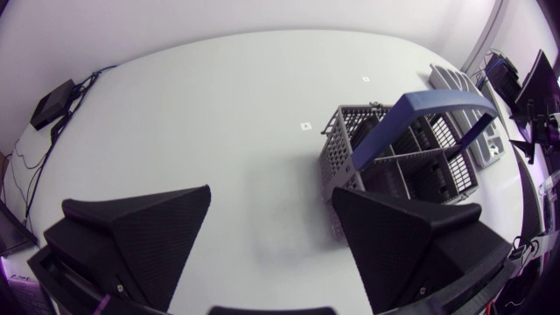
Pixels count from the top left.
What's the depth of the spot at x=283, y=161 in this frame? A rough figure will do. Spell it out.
thirty-one centimetres
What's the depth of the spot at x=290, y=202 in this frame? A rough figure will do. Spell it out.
twenty-eight centimetres
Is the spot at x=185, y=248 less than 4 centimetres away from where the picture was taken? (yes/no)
no
